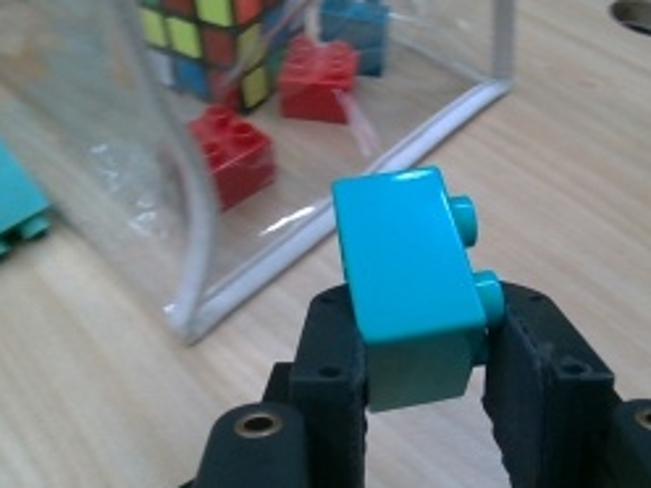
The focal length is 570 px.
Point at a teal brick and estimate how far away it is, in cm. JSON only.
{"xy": [410, 282], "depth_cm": 8.8}
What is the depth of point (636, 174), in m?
0.25
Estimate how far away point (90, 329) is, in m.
0.18
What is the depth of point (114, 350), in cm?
17.9
